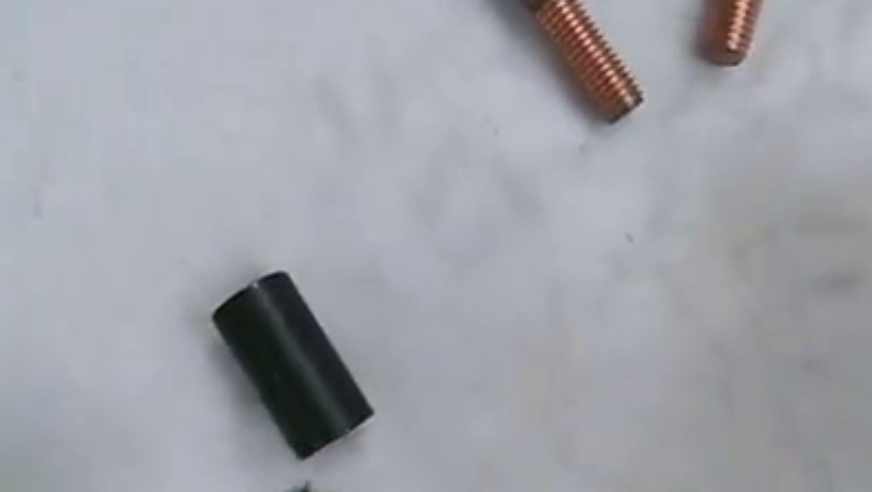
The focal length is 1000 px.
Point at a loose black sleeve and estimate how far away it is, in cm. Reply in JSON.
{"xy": [293, 364], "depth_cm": 19.4}
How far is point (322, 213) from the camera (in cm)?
20.8
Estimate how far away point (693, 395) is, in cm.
20.2
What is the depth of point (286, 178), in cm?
20.9
